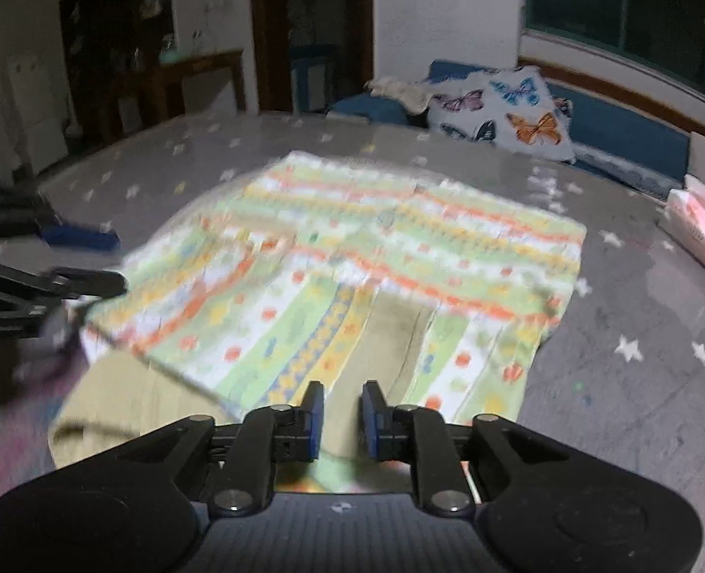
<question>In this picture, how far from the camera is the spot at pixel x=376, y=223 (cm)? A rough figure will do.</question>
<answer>I'd estimate 31 cm.</answer>
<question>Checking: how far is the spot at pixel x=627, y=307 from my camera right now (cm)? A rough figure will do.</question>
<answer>About 23 cm from the camera.</answer>
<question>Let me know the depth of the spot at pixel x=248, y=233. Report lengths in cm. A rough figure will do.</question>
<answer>That's 30 cm.</answer>
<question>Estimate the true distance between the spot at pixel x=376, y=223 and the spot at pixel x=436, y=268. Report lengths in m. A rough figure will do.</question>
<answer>Somewhere around 0.07 m.</answer>
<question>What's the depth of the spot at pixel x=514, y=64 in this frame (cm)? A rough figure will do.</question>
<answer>Looks like 152 cm.</answer>
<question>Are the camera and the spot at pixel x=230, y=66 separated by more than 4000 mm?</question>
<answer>No</answer>
